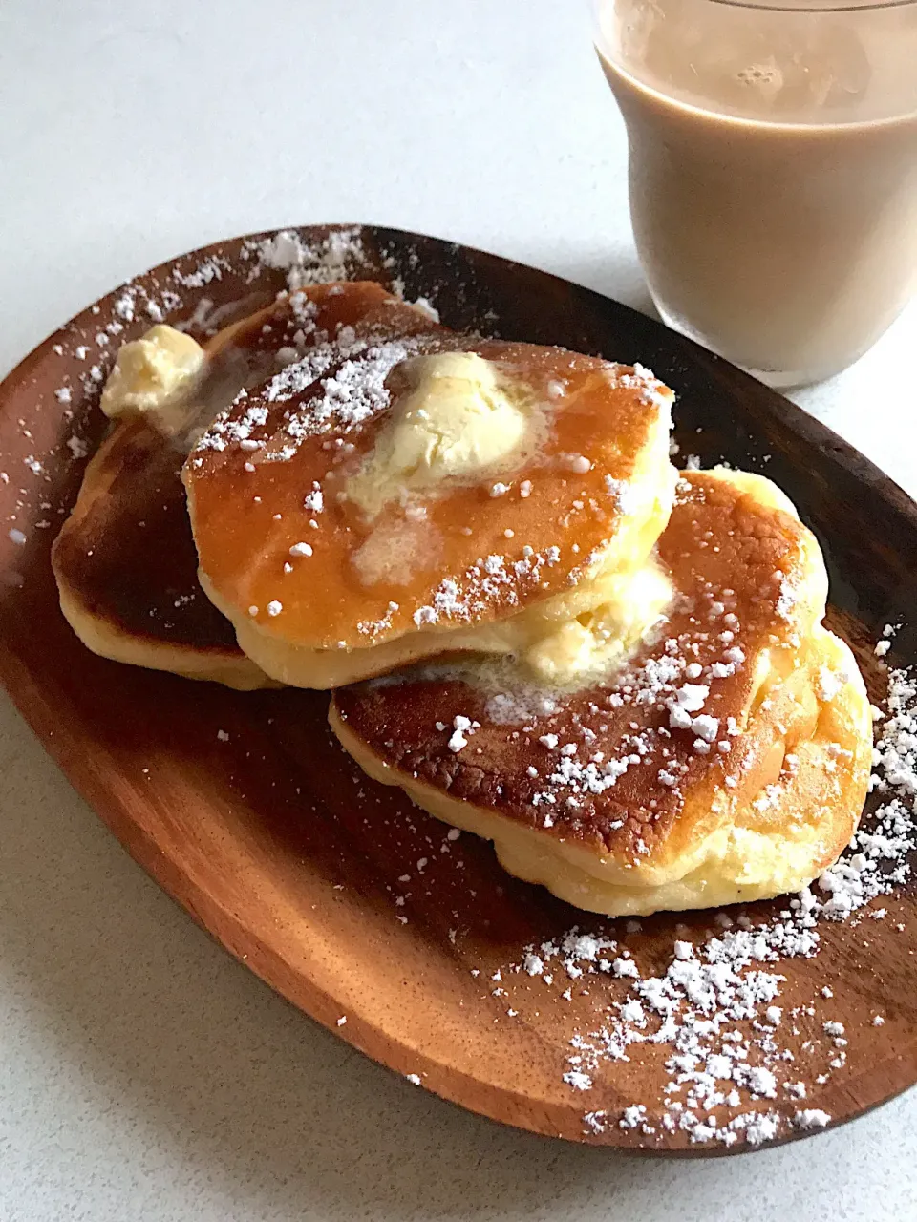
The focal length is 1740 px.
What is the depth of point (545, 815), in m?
0.324
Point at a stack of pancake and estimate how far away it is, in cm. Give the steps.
Position in the image: (481, 596)
Endpoints: (109, 393), (861, 797)
Apparent size = √((861 − 109)² + (797 − 393)²) = 854 px
Real size ≈ 16.8 cm
Distance = focal length × real size ÷ apparent size = 1740 × 16.8 ÷ 854 = 34.2 cm
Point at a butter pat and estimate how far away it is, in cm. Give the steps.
Position in the image: (443, 431)
Endpoints: (352, 501), (506, 382)
Apparent size = √((506 − 352)² + (501 − 382)²) = 195 px
Real size ≈ 3.9 cm
Distance = focal length × real size ÷ apparent size = 1740 × 3.9 ÷ 195 = 34.8 cm
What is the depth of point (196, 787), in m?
0.352
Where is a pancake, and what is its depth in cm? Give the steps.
Position in the image: (657, 731)
Endpoints: (426, 808), (855, 664)
Apparent size = √((855 − 426)² + (808 − 664)²) = 453 px
Real size ≈ 8.7 cm
Distance = focal length × real size ÷ apparent size = 1740 × 8.7 ÷ 453 = 33.4 cm
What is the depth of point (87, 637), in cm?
36.7
